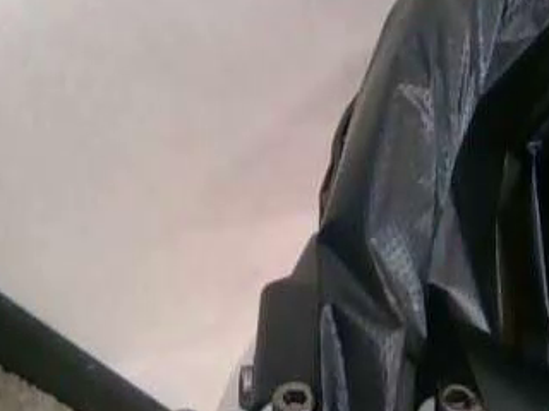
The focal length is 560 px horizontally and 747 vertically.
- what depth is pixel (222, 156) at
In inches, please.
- approx. 13.8in
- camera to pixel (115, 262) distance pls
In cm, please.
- approx. 39.4cm
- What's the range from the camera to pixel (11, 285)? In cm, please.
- approx. 39.8cm
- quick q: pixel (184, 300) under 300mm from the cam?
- no
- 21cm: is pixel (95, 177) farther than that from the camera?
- yes
